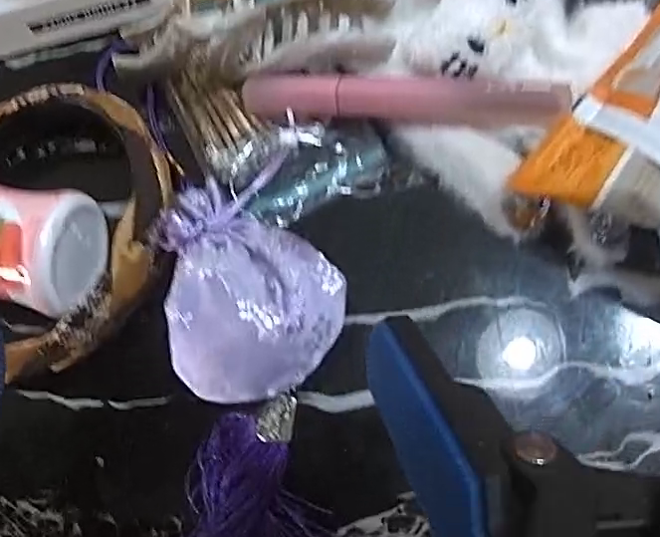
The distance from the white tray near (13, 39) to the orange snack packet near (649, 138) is 11.8 inches.
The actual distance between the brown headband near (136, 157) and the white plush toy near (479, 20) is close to 5.7 inches.
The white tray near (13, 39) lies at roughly 10.8 inches from the camera.
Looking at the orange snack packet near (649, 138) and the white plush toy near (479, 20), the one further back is the white plush toy.
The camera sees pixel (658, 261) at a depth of 8.5 inches.
